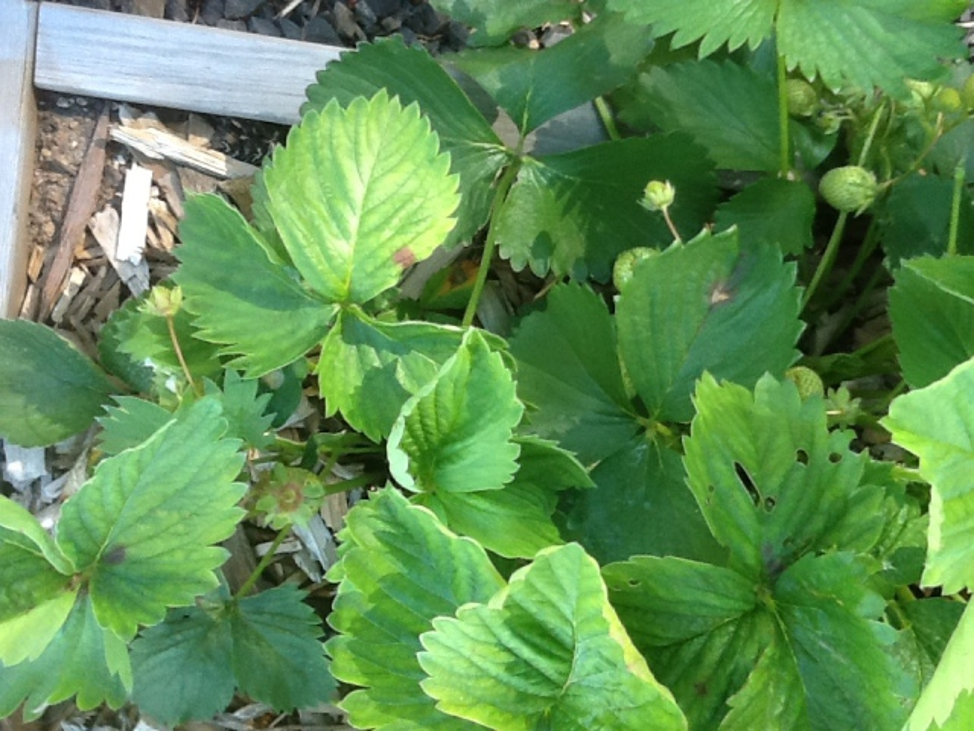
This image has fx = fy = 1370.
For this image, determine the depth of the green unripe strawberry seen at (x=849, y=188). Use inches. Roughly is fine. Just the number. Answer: 21
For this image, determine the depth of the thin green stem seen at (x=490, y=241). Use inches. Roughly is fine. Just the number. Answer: 22
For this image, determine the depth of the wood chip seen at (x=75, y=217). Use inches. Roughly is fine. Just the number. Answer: 23
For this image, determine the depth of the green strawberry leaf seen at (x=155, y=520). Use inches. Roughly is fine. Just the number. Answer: 18
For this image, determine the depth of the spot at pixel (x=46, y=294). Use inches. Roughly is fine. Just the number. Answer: 23
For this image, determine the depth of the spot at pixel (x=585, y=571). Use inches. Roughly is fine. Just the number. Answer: 16
